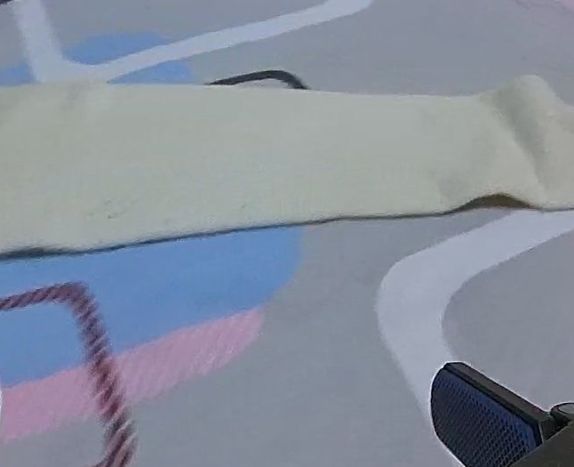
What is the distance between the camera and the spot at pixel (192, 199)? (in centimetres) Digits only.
32.0

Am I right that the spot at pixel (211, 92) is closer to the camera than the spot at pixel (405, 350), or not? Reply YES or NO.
NO

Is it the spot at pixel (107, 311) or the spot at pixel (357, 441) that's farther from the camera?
spot at pixel (107, 311)

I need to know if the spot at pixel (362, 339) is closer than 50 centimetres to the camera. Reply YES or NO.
YES

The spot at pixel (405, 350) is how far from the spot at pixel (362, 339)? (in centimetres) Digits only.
1.8

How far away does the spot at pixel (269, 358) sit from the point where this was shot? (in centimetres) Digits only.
25.7

